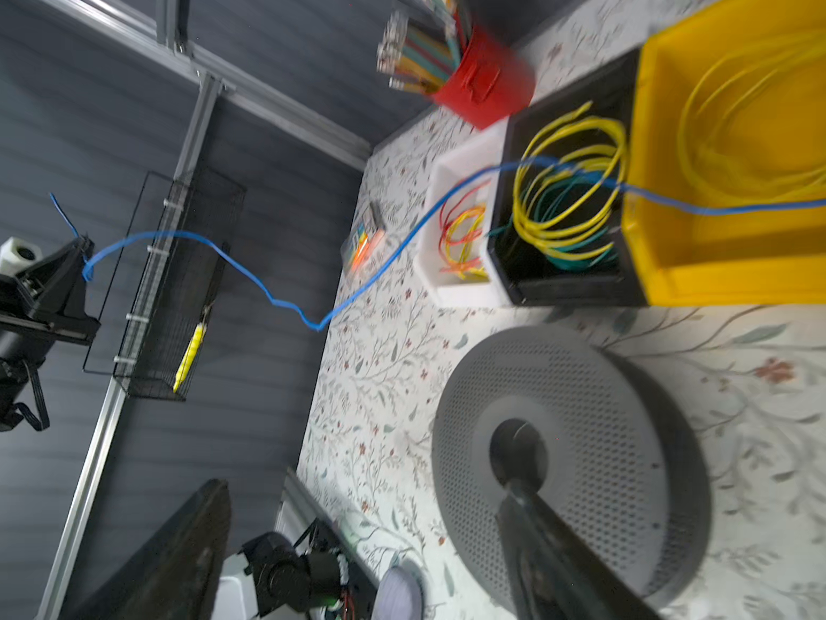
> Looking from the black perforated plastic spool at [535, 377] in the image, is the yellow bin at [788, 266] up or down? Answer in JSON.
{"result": "up"}
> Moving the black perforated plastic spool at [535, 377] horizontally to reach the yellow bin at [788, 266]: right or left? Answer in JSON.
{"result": "right"}
